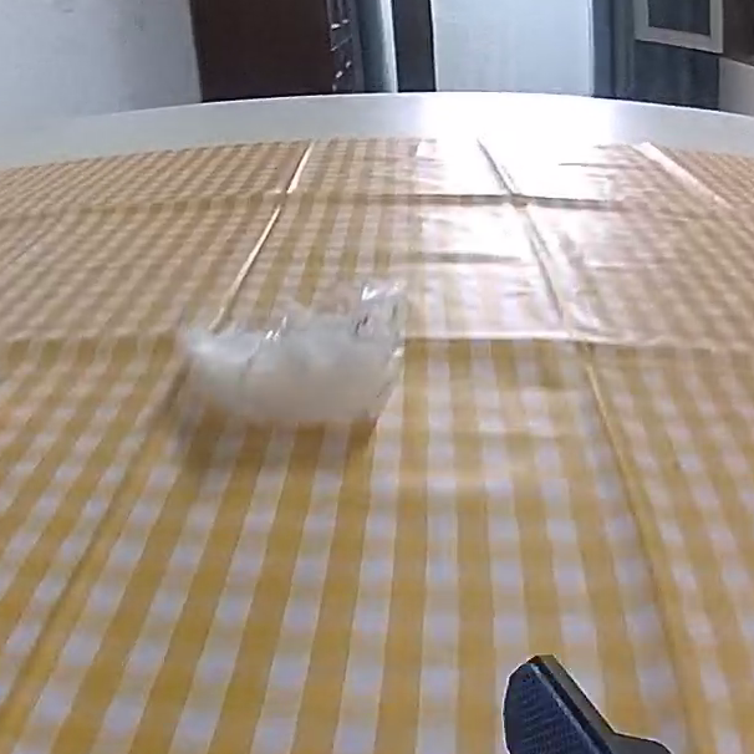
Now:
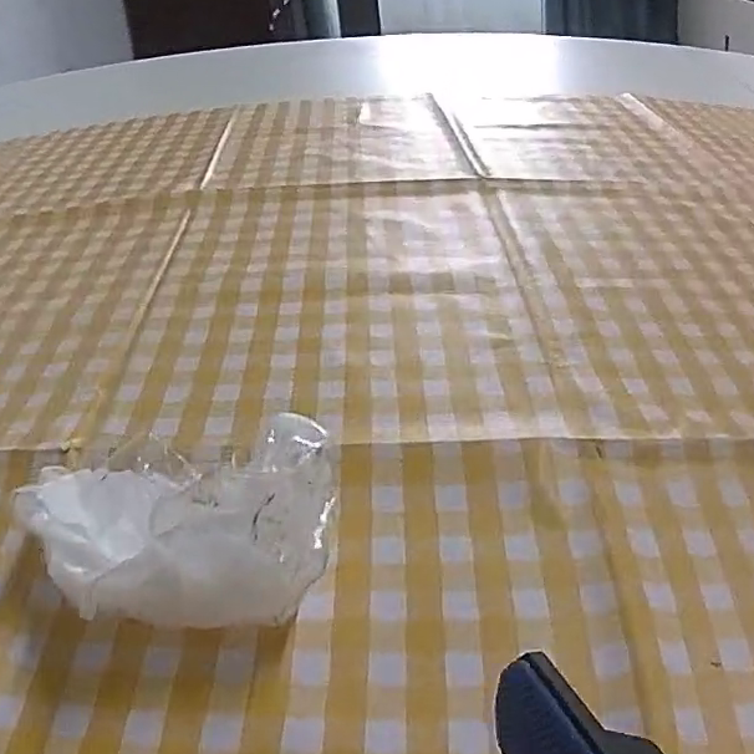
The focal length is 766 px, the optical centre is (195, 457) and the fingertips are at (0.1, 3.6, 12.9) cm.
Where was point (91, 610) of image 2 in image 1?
[227, 418]
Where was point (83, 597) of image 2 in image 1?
[222, 408]
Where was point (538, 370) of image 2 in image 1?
[549, 308]
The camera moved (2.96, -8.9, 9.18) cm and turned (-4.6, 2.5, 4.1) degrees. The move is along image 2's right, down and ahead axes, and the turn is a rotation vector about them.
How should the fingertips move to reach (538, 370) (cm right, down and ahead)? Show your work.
Match in image 1: (549, 308)
Lens distortion: too large to triangulate
Depth by eye ≈ 29.0 cm
Right of the camera ≈ 14.0 cm
Down from the camera ≈ -3.6 cm
Offset = (right, down, depth) − fingertips = (14.0, -3.6, 29.0) − (0.1, 3.6, 12.9) = (13.9, -7.2, 16.1) cm
Is that point where the fingertips would close? no
